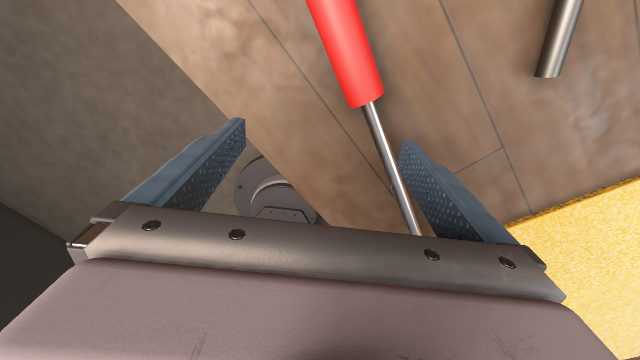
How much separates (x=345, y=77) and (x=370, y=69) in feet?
0.075

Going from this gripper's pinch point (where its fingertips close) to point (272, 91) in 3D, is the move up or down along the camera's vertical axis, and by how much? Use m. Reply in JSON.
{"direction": "up", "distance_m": 0.066}

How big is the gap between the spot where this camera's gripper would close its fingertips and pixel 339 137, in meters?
0.094

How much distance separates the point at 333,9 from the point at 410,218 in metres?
0.242

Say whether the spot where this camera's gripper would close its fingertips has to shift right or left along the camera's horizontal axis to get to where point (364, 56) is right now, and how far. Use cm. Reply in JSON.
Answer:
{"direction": "right", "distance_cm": 3.5}

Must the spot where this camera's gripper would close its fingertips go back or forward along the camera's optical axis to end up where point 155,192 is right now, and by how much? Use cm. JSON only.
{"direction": "back", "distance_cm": 10.6}

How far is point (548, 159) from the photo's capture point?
306mm

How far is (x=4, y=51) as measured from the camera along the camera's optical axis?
0.886 meters

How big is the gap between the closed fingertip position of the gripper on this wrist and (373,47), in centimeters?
12.1

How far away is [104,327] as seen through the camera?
4.6cm

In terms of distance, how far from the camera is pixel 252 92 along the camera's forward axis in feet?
0.890

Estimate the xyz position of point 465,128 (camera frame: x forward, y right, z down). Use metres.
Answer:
(0.288, 0.169, -0.060)

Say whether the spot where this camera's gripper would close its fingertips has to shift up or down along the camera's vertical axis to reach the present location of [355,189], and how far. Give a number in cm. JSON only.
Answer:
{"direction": "down", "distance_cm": 4.4}

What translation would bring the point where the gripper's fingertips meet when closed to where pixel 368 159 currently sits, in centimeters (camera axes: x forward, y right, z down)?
(10.4, 5.7, 0.5)

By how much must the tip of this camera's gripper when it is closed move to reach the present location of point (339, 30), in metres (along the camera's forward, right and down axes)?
(-0.002, 0.013, -0.092)

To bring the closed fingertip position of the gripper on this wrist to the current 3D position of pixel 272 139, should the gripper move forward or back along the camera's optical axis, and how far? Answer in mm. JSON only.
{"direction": "forward", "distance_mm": 92}

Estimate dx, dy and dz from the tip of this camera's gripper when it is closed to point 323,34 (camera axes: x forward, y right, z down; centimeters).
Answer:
(0.6, 0.0, -9.4)

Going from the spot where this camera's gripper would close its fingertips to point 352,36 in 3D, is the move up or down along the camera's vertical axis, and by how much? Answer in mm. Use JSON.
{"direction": "up", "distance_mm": 88}

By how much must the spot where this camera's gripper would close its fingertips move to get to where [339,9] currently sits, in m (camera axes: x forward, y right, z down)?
(-0.009, 0.012, -0.104)
